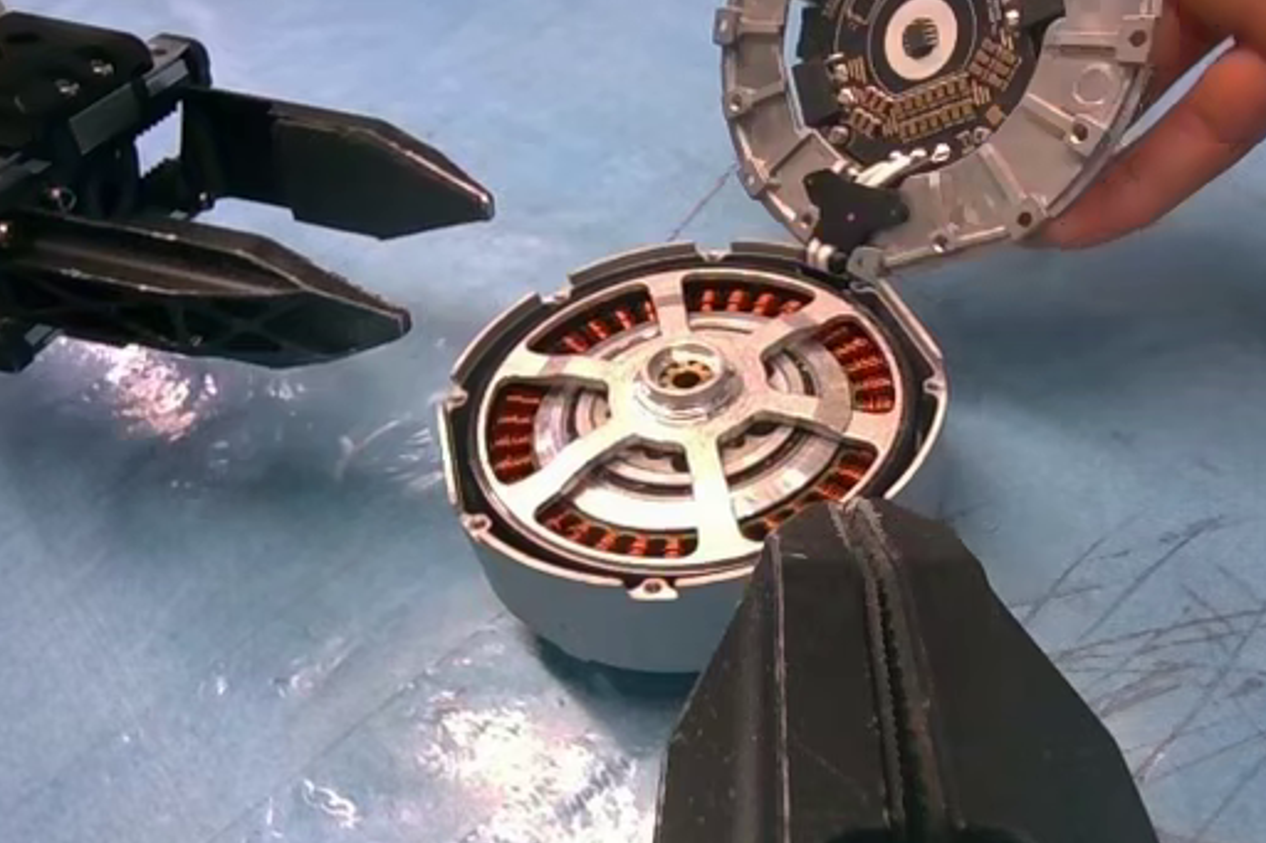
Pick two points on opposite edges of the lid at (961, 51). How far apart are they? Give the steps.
True size ≈ 8.1 cm
Endpoints: (723, 51), (1151, 51)
Apparent size = 1151 − 723 = 428 px
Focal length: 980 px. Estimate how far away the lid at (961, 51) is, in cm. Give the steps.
Depth = focal length × true size / apparent size = 980 × 8.1 / 428 = 18.5 cm
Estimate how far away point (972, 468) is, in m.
0.206
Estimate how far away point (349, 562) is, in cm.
20.4
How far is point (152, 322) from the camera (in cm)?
18.2
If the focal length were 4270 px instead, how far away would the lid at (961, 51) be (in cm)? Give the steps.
Depth = focal length × true size / apparent size = 4270 × 8.1 / 428 = 80.8 cm
